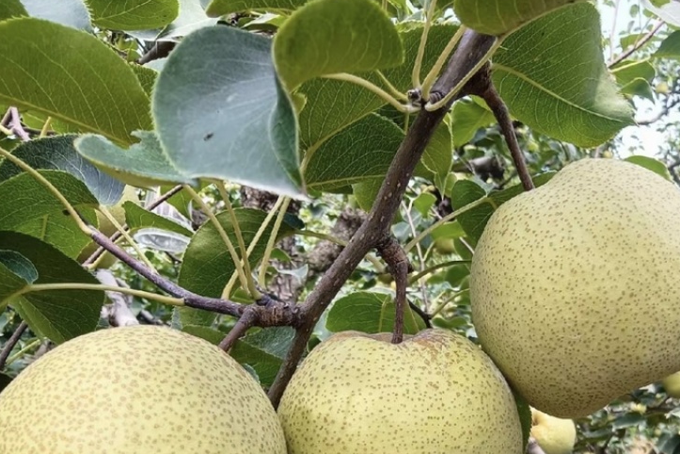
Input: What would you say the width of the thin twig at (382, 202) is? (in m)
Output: Approximately 0.009 meters.
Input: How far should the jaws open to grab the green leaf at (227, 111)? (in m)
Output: Just about 0.053 meters.
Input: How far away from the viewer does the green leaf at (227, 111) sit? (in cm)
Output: Roughly 38.8 centimeters.
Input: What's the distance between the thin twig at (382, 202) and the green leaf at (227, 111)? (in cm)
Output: Best guess: 12.0 centimeters.
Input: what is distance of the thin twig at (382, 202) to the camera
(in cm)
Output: The camera is 49.6 centimeters from the thin twig at (382, 202).
